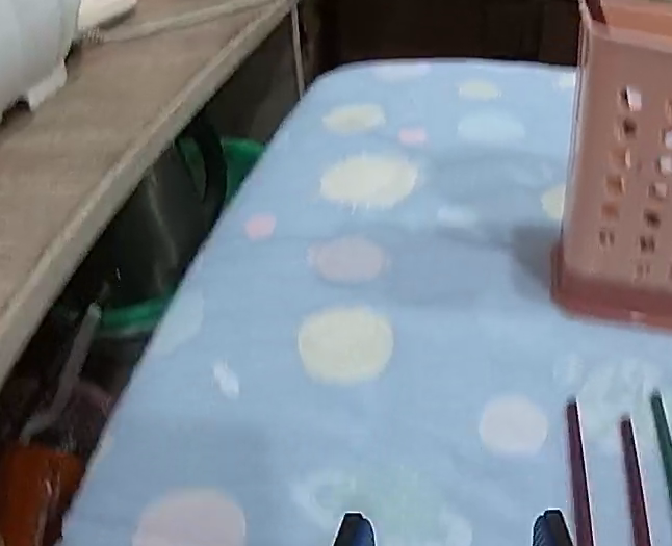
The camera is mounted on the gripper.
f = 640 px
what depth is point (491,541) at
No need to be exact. 0.22m
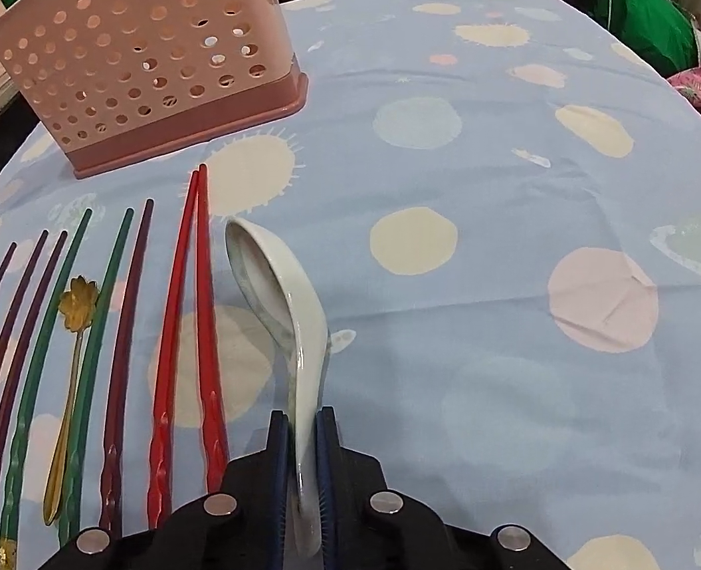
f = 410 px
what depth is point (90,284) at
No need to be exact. 0.17m
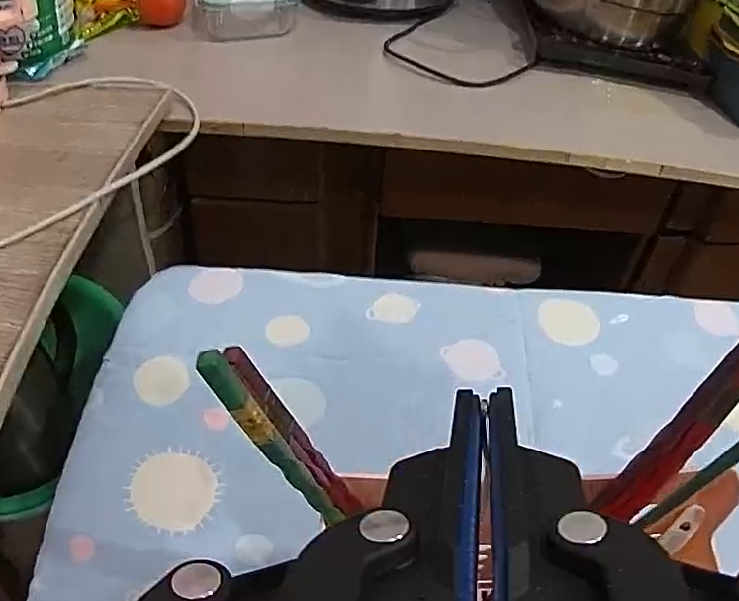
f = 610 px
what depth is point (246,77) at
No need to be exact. 0.69m
